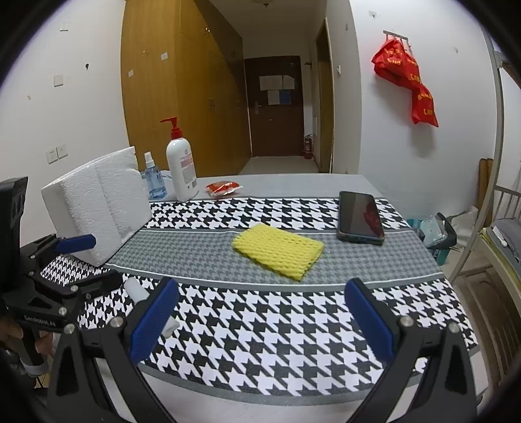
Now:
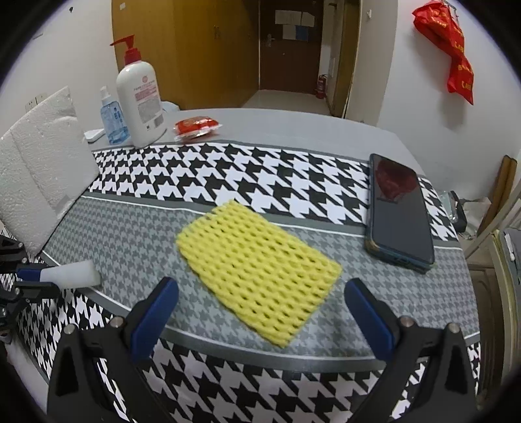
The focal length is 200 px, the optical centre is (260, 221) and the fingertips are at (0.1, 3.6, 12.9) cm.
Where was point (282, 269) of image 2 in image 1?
[291, 248]
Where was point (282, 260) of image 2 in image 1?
[291, 244]
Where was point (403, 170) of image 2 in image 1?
[363, 196]
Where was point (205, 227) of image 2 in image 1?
[248, 235]
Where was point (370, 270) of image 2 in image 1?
[342, 246]
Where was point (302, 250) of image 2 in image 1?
[301, 238]
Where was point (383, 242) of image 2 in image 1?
[347, 231]
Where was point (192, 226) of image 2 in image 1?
[238, 236]
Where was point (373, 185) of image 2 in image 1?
[340, 207]
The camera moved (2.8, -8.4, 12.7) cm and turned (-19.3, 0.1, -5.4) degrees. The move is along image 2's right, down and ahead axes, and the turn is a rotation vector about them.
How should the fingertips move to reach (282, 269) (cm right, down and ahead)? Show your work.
In image 1: (291, 248)
Lens distortion: small
With the camera's turn undone = (291, 248) rotated by (19.3, -0.1, 5.4) degrees = (291, 183)
Disparity in y = 183 - 269 = -86 px
Pixels from centre = 183 - 221 = -38 px
Depth = (focal length × move down - pixels from centre × move ahead) / disparity = (200 × (-8.4) - (-38) × 12.7) / (-86) = (-1680 - (-482.6)) / (-86) = -1197.4 / (-86) = 13.9 cm
Right of the camera ≈ 1.6 cm
Down from the camera ≈ 3.5 cm
Offset = (right, down, depth) - fingertips = (1.6, 3.5, 13.9) - (0.1, 3.6, 12.9) = (1.5, -0.1, 1.0) cm
Between the fingers? maybe
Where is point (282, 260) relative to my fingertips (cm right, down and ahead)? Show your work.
In image 1: (291, 244)
Lens distortion: small
With the camera's turn undone = (291, 244) rotated by (19.3, -0.1, 5.4) degrees = (292, 179)
Disparity in y = 179 - 260 = -81 px
Pixels from centre = 179 - 221 = -42 px
Depth = (focal length × move down - pixels from centre × move ahead) / disparity = (200 × (-8.4) - (-42) × 12.7) / (-81) = (-1680 - (-533.4)) / (-81) = -1146.6 / (-81) = 14.2 cm
Right of the camera = (x - centre x) × depth / focal length = (282 - 260) × 14.2 / 200 = 1.6 cm
Down from the camera = (y - centre y) × depth / focal length = (260 - 221) × 14.2 / 200 = 2.8 cm
Offset = (right, down, depth) - fingertips = (1.6, 2.8, 14.2) - (0.1, 3.6, 12.9) = (1.5, -0.8, 1.3) cm
Between the fingers? maybe
